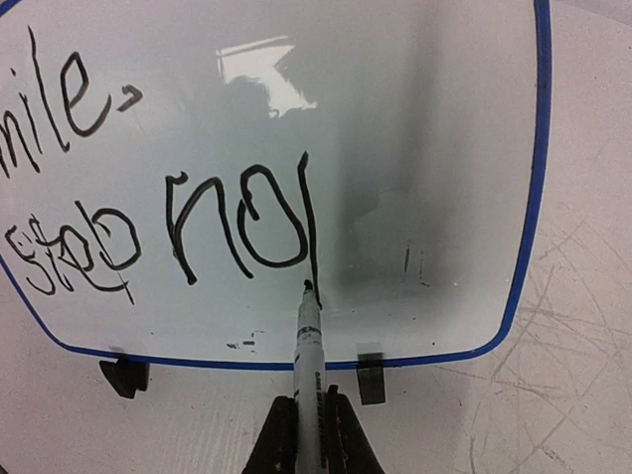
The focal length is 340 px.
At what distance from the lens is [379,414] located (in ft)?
0.58

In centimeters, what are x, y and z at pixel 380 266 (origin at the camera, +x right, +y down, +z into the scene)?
(2.5, 1.2, 13.4)

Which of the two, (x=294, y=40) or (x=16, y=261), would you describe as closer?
(x=294, y=40)

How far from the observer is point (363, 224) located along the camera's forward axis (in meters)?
0.12

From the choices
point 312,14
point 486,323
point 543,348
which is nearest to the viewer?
point 312,14

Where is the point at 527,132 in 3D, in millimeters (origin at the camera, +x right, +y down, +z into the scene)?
(73, -36, 99)

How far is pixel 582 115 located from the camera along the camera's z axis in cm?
23.9

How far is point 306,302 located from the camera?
129mm

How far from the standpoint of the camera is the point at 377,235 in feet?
0.41

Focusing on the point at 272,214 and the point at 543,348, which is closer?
the point at 272,214

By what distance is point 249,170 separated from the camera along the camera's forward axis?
4.61 inches

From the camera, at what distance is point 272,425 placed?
0.07 meters

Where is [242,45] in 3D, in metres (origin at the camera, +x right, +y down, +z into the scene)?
(-0.023, -0.060, 0.094)

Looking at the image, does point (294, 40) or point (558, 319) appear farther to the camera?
point (558, 319)

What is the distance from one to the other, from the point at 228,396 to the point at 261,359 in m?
0.05

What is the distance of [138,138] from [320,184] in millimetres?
70

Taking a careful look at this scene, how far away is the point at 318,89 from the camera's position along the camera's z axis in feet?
0.33

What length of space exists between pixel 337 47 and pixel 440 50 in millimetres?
32

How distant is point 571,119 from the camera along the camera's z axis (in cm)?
23.9

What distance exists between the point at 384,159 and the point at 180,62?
7.6 centimetres

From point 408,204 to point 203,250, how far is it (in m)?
0.08

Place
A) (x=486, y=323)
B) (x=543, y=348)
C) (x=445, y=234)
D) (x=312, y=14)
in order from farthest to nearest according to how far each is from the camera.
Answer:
(x=543, y=348) → (x=486, y=323) → (x=445, y=234) → (x=312, y=14)

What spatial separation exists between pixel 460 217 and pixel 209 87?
100 mm
